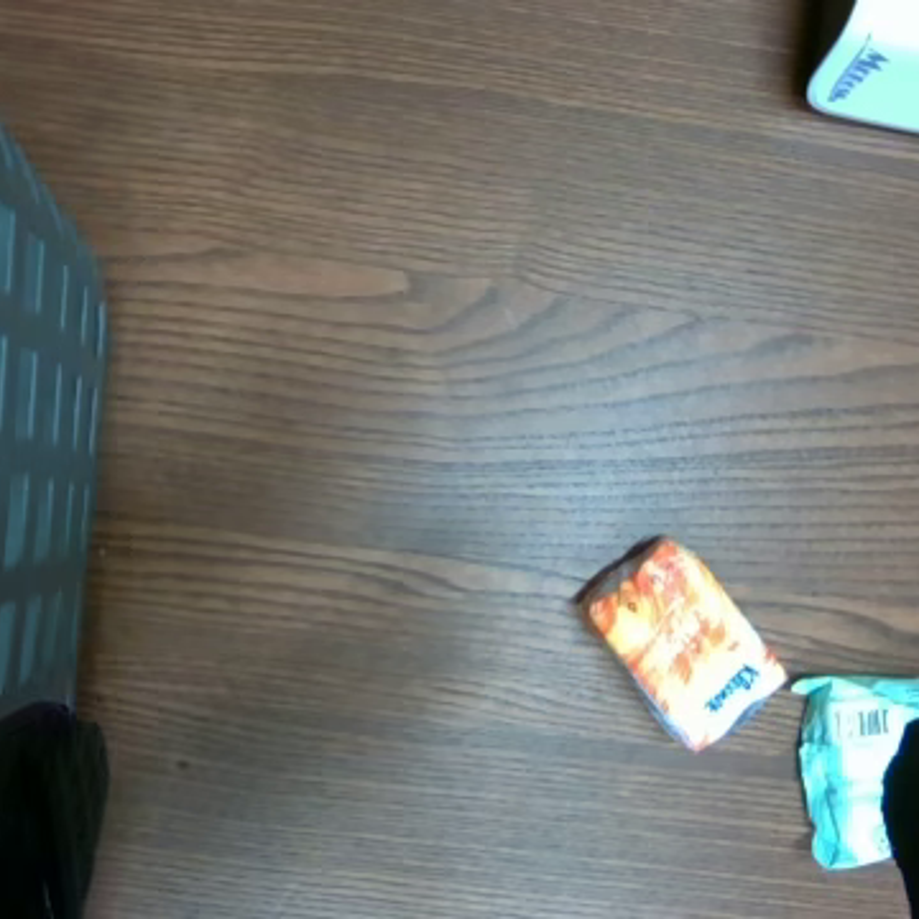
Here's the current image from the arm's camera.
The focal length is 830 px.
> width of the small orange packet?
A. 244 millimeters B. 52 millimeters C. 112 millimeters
B
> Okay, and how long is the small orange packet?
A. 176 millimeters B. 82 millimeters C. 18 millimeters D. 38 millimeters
B
